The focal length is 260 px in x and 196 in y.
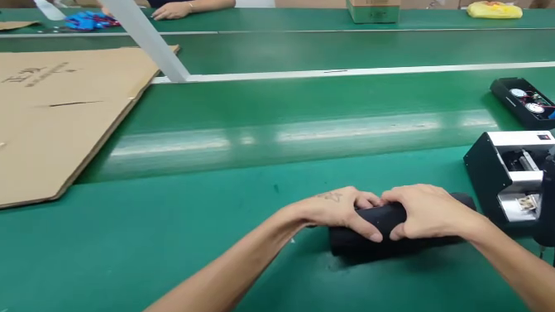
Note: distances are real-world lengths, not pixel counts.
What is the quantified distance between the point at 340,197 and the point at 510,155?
0.32 meters

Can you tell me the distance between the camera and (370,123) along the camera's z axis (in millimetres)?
622

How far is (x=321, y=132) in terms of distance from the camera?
648 mm

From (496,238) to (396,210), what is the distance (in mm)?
137

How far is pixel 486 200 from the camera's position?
0.40 meters

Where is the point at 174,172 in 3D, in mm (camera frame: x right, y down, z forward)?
(-185, 34, 665)

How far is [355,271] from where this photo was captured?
459 mm

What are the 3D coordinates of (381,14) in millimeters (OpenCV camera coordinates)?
(395, -800, 938)

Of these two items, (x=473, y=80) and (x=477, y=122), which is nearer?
(x=477, y=122)

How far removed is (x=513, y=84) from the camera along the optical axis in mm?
555

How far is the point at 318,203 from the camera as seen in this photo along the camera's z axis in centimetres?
39.1

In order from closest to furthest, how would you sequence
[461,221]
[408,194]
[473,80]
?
[461,221]
[408,194]
[473,80]

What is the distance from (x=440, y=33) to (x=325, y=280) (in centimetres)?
119.3

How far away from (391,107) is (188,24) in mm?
1152

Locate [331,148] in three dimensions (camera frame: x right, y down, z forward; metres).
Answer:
(0.112, -0.017, 0.601)

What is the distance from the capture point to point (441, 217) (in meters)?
0.30

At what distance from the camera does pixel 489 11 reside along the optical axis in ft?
2.84

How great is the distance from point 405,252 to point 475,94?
563mm

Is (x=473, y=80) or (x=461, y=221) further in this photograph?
(x=473, y=80)

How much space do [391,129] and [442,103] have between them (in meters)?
0.20

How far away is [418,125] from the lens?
1.903 feet

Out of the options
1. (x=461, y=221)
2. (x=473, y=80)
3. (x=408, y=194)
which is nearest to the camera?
(x=461, y=221)
